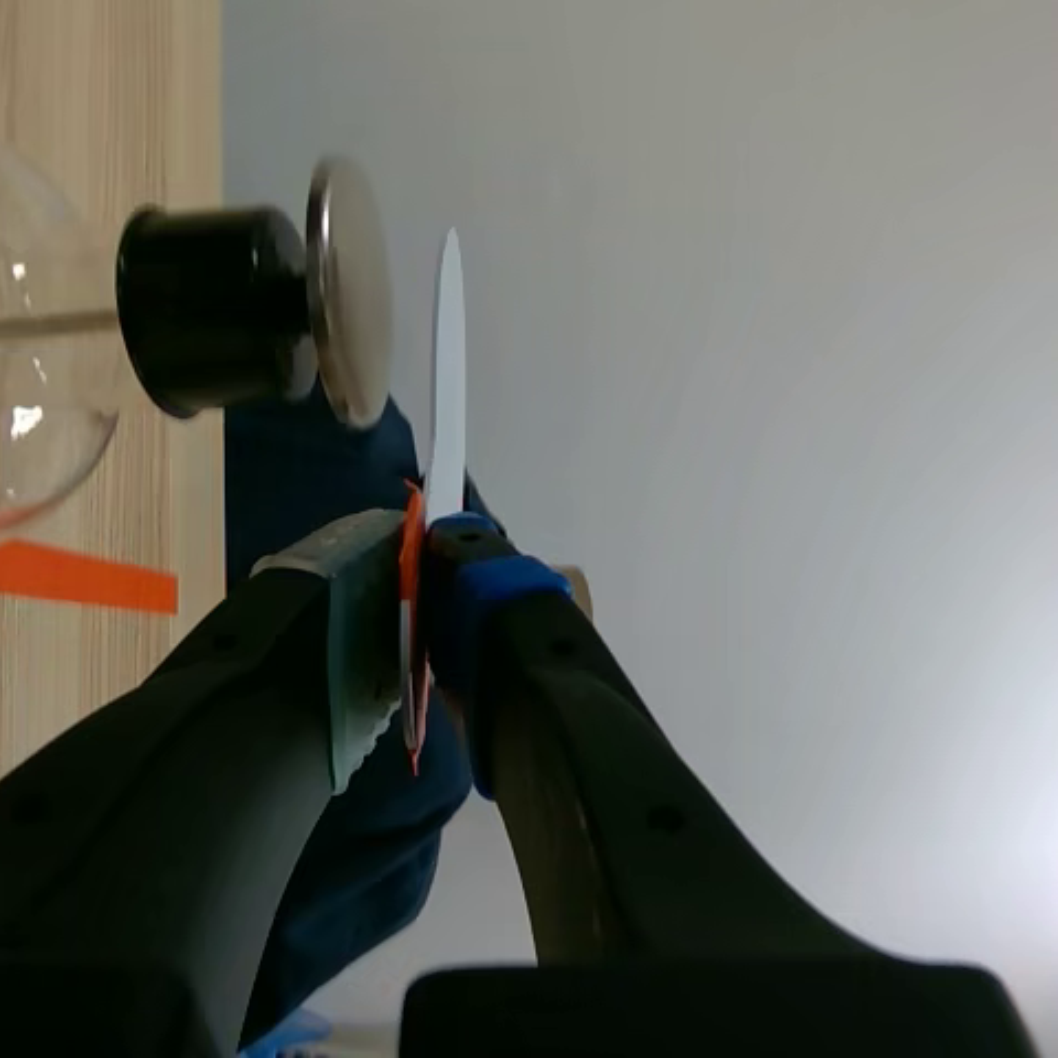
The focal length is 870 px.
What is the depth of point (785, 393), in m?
0.951
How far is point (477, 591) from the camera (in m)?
0.103
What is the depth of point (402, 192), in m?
0.824
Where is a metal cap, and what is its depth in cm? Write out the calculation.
Location: (347, 265)
Edge pixels: (349, 162), (349, 424)
Size in pixels = 424 - 162 = 262 px
Actual size ≈ 4.5 cm
Distance from the camera = focal length * actual size / size in pixels = 870 * 4.5 / 262 = 14.9 cm
